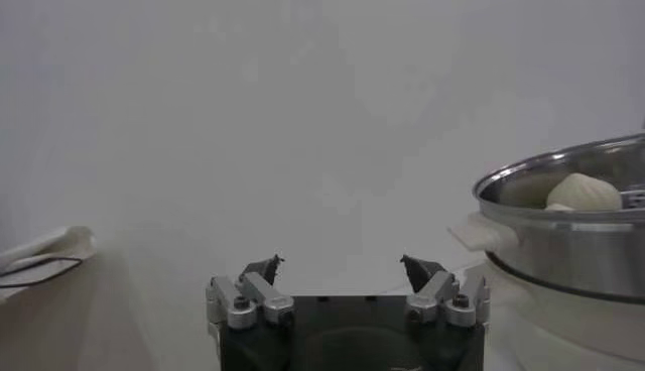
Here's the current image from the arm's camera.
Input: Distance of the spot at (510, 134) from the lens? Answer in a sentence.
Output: From the lens, the spot at (510, 134) is about 63.2 cm away.
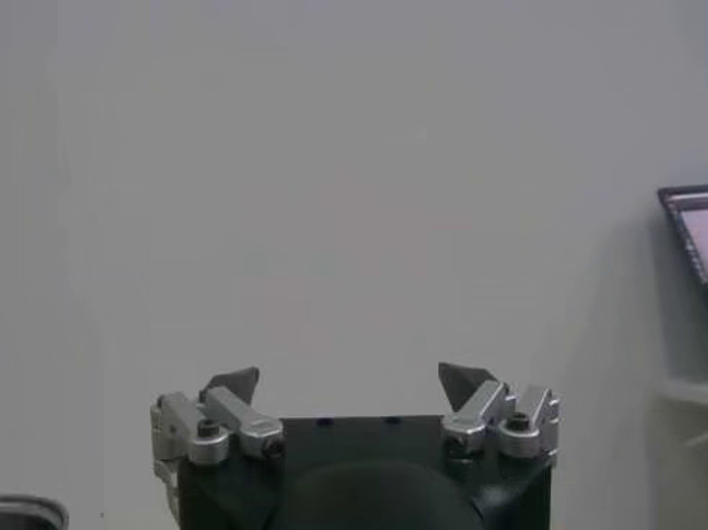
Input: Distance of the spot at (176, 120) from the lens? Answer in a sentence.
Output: From the lens, the spot at (176, 120) is about 60.1 cm away.
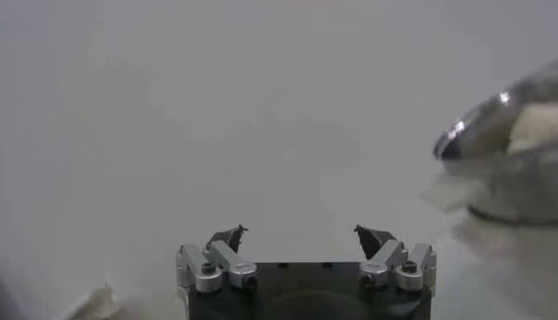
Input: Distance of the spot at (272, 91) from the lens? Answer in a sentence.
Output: From the lens, the spot at (272, 91) is about 61.7 cm away.
